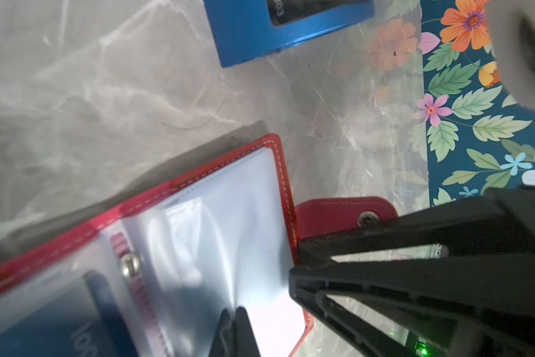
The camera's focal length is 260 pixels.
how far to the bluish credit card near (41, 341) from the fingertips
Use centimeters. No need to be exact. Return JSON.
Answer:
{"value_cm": 6}
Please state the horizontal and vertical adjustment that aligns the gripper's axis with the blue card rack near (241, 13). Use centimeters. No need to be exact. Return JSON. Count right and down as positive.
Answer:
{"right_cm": 0, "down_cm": -9}
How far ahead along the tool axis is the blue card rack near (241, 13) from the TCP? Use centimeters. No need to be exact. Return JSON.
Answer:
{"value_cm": 4}
